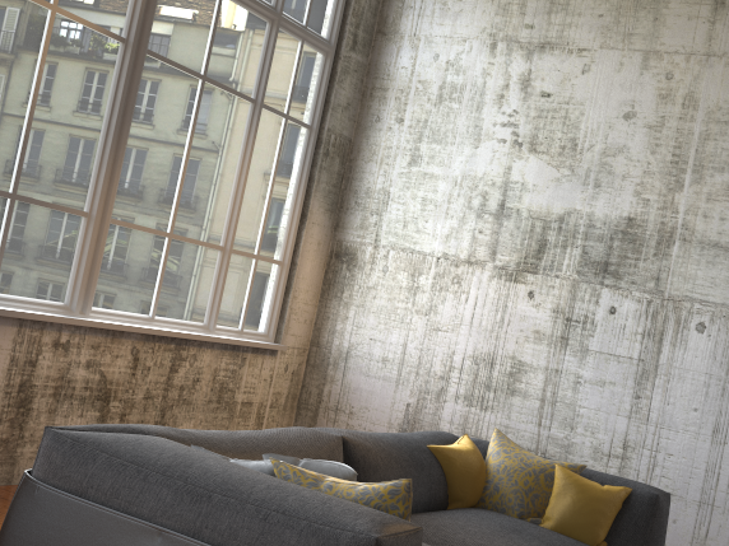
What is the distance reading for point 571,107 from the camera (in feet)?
26.4

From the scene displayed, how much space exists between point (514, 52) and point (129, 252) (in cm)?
325

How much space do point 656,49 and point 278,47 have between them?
2.62 meters

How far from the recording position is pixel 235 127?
7.65 m

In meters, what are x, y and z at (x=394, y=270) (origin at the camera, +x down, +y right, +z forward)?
(-0.02, 0.23, 8.54)

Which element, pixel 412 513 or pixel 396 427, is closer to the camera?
pixel 412 513

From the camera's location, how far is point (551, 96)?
8.12m

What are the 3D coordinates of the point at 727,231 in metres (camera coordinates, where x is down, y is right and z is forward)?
(-0.28, 2.38, 7.42)

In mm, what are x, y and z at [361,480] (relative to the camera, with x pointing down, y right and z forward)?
(838, -13, 4552)

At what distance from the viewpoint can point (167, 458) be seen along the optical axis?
326 centimetres

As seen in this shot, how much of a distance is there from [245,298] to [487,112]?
7.36 feet

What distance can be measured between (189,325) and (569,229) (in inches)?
107

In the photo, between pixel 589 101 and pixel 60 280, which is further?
pixel 589 101

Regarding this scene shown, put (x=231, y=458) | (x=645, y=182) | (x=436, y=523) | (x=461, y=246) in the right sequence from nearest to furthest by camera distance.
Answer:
(x=231, y=458) → (x=436, y=523) → (x=645, y=182) → (x=461, y=246)

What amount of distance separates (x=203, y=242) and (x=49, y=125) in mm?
1613

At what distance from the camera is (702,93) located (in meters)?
7.61

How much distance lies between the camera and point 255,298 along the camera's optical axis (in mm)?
8194

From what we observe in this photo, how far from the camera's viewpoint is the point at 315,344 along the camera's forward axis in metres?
8.78

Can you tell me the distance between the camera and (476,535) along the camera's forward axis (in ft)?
14.6

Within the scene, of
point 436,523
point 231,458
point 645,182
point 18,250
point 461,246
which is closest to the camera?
point 231,458

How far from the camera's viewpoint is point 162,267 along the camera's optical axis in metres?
7.21

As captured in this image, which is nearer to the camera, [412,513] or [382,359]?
[412,513]

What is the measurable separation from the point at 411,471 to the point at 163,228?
2.99 meters
